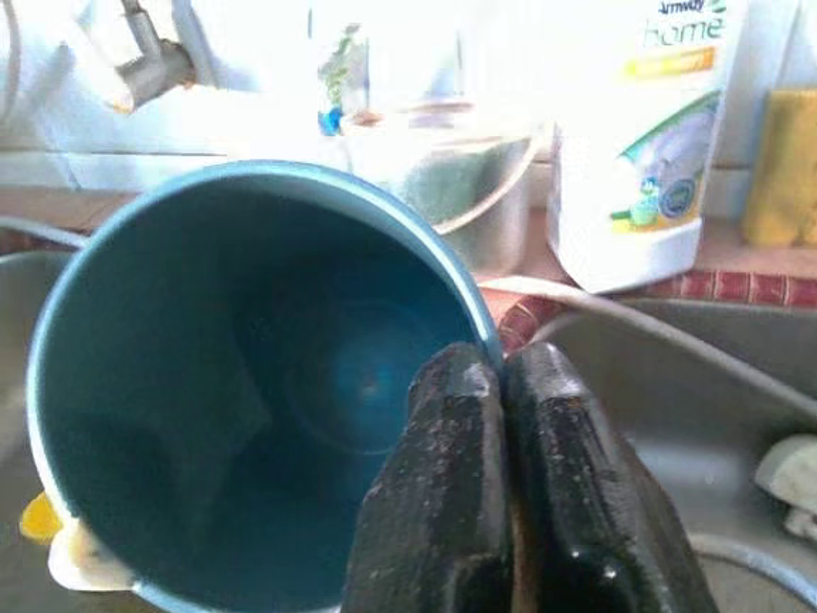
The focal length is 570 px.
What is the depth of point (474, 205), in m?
0.31
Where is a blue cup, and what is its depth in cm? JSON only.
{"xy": [234, 339], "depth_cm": 15.6}
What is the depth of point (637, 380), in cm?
37.7
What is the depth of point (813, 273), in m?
0.34
